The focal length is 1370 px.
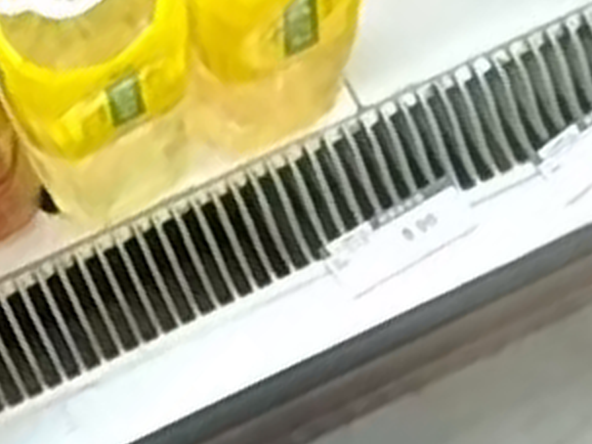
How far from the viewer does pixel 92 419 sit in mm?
924

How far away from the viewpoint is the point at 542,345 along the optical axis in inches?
58.22

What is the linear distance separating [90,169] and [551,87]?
1.086 feet

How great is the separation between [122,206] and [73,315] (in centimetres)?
8.2

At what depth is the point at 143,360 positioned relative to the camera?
933 millimetres

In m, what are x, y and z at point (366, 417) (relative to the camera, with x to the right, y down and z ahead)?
(0.072, 0.203, 1.440)

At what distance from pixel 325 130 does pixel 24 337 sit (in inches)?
9.89

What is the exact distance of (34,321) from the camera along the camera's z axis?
3.021 feet

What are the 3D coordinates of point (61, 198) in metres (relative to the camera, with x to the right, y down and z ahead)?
(-0.159, -0.016, 0.924)

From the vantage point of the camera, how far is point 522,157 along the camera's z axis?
38.59 inches

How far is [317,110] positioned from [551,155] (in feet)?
0.558

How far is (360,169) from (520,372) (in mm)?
577

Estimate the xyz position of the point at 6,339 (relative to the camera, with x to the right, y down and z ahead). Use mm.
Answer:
(-196, 80, 920)

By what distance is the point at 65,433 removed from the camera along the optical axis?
921mm

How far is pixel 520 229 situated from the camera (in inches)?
38.42

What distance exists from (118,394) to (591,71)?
1.321 feet

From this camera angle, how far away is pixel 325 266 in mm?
956

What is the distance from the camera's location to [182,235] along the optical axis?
93.9 cm
